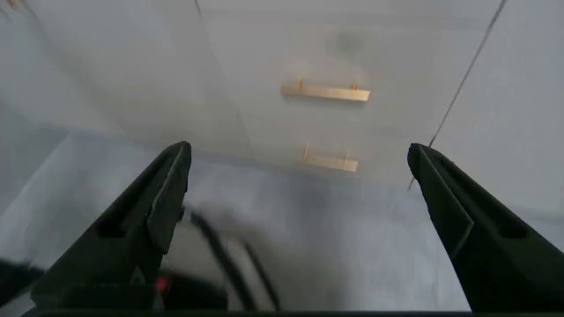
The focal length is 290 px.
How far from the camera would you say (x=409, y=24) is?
36.6cm

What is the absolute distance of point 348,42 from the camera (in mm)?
411

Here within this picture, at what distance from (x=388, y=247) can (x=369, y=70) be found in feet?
1.514

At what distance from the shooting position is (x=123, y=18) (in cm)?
48.0

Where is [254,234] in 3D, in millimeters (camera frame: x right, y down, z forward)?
(-69, 210, 778)

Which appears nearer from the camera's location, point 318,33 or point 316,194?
point 318,33

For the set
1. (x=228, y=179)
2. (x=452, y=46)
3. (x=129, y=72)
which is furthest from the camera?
(x=228, y=179)

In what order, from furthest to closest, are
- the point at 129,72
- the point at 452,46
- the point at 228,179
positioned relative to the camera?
the point at 228,179, the point at 129,72, the point at 452,46

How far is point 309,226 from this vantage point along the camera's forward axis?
761 mm

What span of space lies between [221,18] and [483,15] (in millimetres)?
345

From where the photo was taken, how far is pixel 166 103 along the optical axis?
66.6 centimetres

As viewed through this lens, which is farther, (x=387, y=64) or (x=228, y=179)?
(x=228, y=179)

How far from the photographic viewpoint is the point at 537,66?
0.370 meters

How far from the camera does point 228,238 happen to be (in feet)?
2.569

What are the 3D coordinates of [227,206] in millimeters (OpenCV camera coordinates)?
(-147, 140, 813)

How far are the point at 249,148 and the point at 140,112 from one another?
292 mm

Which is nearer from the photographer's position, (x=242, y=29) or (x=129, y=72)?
(x=242, y=29)

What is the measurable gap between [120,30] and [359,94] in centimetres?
43.5

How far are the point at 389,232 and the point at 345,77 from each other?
440mm

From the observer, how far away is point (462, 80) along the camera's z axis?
1.362 ft

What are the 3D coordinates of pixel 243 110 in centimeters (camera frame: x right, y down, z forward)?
(-7.7, -10.0, 61.6)

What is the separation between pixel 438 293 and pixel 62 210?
1.098 meters

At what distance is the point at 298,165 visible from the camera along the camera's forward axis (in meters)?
0.761
